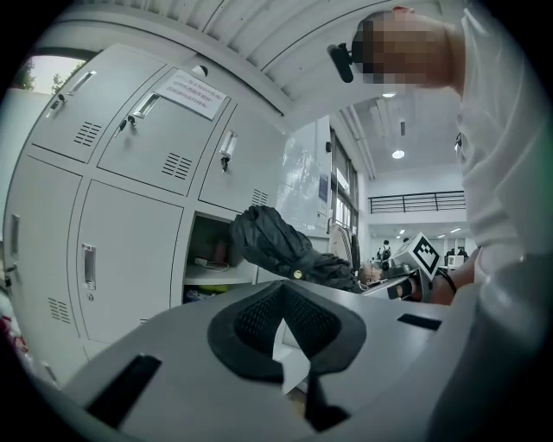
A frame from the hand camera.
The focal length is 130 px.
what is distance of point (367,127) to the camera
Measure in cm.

332 centimetres

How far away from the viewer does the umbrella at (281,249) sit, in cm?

20 centimetres

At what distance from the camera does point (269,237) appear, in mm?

199 millimetres

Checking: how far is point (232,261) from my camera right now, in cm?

68 centimetres

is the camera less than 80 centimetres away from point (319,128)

no

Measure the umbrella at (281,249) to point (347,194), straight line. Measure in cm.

393 centimetres

